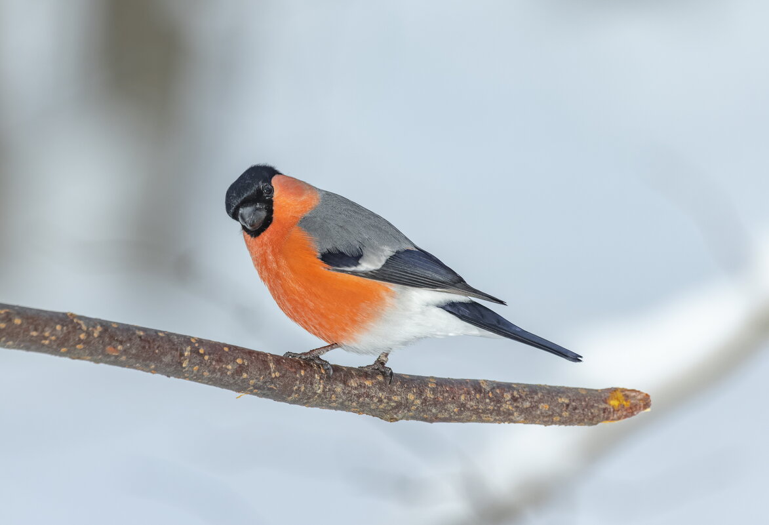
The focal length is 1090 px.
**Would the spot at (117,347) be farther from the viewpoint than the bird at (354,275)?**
Nope.

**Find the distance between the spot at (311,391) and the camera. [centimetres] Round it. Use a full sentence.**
The z-distance from the camera to the spot at (311,391) is 38 cm.

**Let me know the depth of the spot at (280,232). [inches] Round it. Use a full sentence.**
From the lens, the spot at (280,232) is about 17 in away.

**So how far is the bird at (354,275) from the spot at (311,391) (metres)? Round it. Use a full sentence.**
The 3D distance between the bird at (354,275) and the spot at (311,391) comes to 0.05 m.

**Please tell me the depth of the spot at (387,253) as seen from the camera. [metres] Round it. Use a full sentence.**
The spot at (387,253) lies at roughly 0.42 m from the camera.

